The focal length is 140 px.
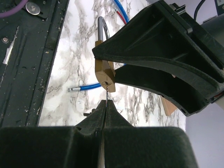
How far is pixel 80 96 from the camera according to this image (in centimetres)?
37.6

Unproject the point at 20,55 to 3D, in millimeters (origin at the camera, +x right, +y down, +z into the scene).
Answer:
(-204, -64, 299)

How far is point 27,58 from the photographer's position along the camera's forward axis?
30.8 cm

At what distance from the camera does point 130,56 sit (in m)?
0.136

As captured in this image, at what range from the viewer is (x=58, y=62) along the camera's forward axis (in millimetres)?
351

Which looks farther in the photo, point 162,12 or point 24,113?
point 24,113

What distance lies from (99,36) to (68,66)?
209 millimetres

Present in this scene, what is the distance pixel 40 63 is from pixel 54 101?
0.317 feet

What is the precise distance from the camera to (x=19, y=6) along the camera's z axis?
241 mm

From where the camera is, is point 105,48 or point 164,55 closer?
point 164,55

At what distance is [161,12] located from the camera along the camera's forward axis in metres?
0.124

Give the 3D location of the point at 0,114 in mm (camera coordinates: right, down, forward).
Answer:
(-221, 59, 267)

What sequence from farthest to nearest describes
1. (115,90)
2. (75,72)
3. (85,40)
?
(85,40) → (75,72) → (115,90)

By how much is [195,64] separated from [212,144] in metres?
0.730

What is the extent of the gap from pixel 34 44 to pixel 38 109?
0.152 meters

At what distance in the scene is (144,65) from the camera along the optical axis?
0.131m

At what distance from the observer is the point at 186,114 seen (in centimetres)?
16.8
